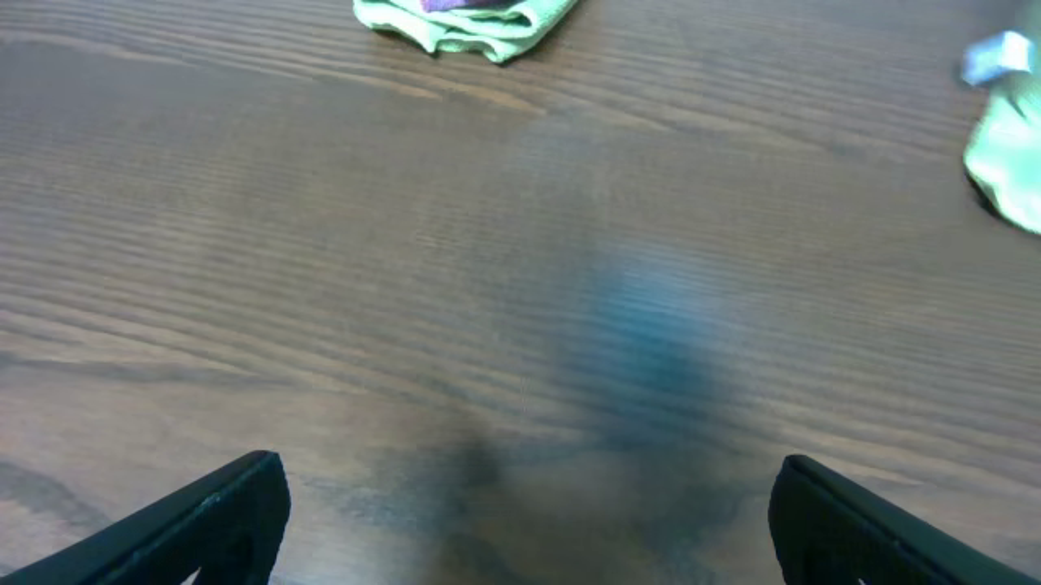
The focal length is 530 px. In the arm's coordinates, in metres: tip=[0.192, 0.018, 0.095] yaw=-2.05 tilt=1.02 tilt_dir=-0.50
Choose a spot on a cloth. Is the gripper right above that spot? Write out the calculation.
Cloth: pixel (500, 31)
Spot straight below the gripper: (507, 550)
Error right in the image ~ -0.013 m
Error up in the image ~ 0.265 m
Image right, in the arm's axes = (cos(yaw), sin(yaw)) = (cos(-2.05), sin(-2.05)) = (-0.461, -0.887)
Image up, in the arm's axes = (-sin(yaw), cos(yaw)) = (0.887, -0.461)
Move = error right * image right + error up * image up = -0.013 * (-0.461, -0.887) + 0.265 * (0.887, -0.461) = (0.241, -0.111) m
New position = tip + move = (0.192, 0.018) + (0.241, -0.111) = (0.433, -0.093) m
Distance to move = sqrt(0.241**2 + (-0.111)**2) = 0.265 m
Lined up (within 0.02 m)? 0.265 >= 0.02, so no
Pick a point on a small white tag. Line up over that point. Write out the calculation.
Small white tag: pixel (999, 56)
Spot straight below the gripper: (507, 550)
Error right in the image ~ 0.316 m
Error up in the image ~ 0.299 m
Image right, in the arm's axes = (cos(yaw), sin(yaw)) = (cos(-2.05), sin(-2.05)) = (-0.461, -0.887)
Image up, in the arm's axes = (-sin(yaw), cos(yaw)) = (0.887, -0.461)
Move = error right * image right + error up * image up = 0.316 * (-0.461, -0.887) + 0.299 * (0.887, -0.461) = (0.120, -0.418) m
New position = tip + move = (0.192, 0.018) + (0.120, -0.418) = (0.312, -0.400) m
Distance to move = sqrt(0.120**2 + (-0.418)**2) = 0.435 m
Lined up before the move (within 0.02 m)? 0.435 >= 0.02, so no
